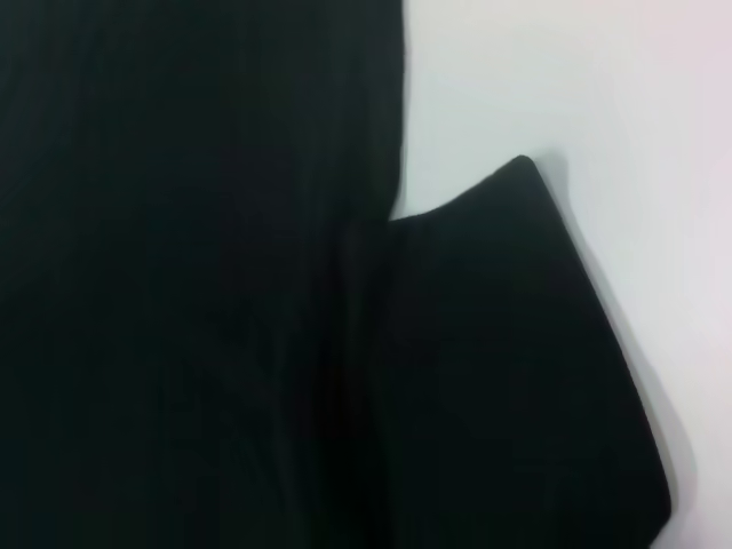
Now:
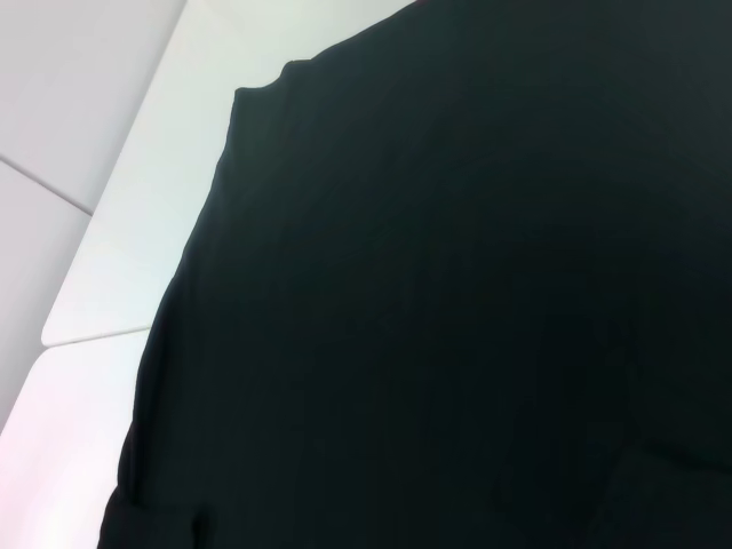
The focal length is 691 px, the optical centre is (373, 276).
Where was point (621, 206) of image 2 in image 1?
[214, 40]
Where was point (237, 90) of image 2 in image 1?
out of view
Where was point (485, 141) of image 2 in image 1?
[114, 16]
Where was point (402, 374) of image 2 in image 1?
[68, 259]
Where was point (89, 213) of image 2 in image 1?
out of view
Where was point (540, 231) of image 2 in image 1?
[160, 85]
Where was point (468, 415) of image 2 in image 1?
[120, 273]
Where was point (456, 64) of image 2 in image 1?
out of view
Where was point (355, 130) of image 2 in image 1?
[14, 45]
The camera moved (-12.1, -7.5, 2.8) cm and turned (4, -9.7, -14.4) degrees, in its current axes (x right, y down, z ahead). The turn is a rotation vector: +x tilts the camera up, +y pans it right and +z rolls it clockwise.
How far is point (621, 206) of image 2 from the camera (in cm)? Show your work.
Same point in image 1: (214, 40)
Lens distortion: small
Corrected for the turn = (214, 40) rotated by (-4, 9.7, 14.4) degrees = (389, 79)
Disparity in x = 389 − 621 = -232 px
Pixels from centre = 389 − 373 = 16 px
Depth = (focal length × move right − pixels from centre × move ahead) / disparity = (691 × (-12.1) − 16 × 2.8) / (-232) = (-8361.1 − 44.8) / (-232) = -8405.9 / (-232) = 36.2 cm
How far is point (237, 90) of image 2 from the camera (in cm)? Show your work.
Same point in image 1: out of view, so can't triangulate
Depth ≈ 75.3 cm
